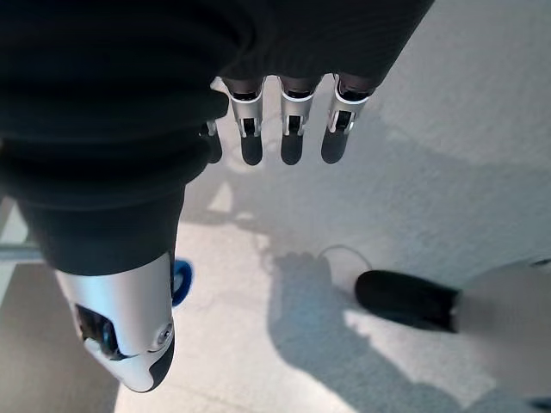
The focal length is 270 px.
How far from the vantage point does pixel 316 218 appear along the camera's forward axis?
0.49 m

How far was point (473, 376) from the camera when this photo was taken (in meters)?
0.39

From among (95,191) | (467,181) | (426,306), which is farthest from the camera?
(467,181)

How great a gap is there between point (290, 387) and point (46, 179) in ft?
1.58

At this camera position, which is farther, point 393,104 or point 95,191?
point 393,104

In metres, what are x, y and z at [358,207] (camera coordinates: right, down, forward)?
(0.170, -0.022, 0.478)

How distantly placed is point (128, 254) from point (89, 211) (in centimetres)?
1.7

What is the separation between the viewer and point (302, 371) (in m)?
0.44

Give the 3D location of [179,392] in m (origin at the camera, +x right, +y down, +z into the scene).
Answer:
(-0.144, 0.302, 0.476)

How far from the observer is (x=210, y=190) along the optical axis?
545 mm

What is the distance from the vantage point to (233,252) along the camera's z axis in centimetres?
50.9

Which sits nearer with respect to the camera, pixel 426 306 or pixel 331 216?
pixel 426 306

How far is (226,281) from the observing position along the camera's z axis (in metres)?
0.50

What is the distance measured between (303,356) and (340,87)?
16.98 inches

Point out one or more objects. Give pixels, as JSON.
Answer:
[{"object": "blue grip", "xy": [180, 281]}]

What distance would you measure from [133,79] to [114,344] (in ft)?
0.28

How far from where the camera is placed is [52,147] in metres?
0.06

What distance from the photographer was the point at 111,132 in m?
0.05
